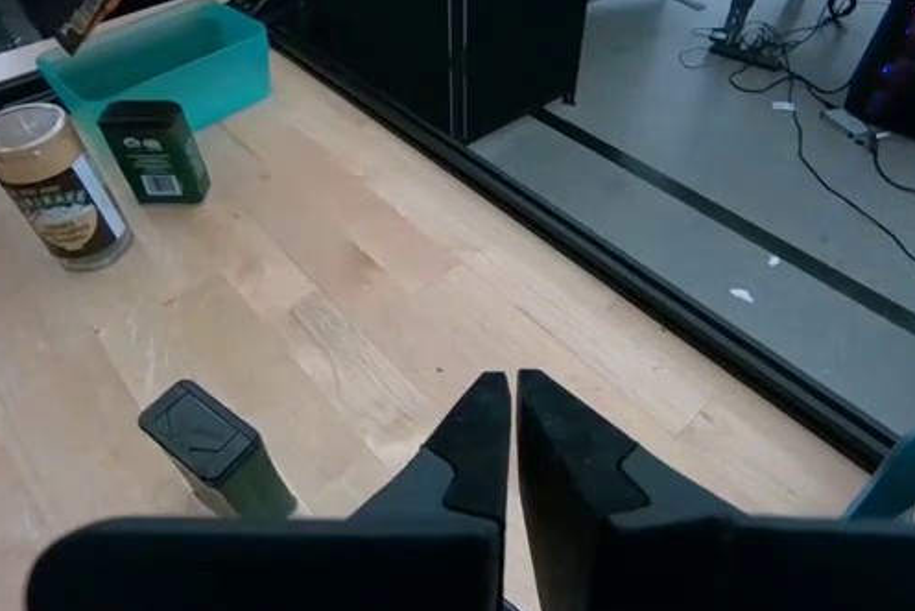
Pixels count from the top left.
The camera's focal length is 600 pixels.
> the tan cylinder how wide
My estimate is 0.058 m.
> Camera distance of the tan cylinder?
0.376 m or so.
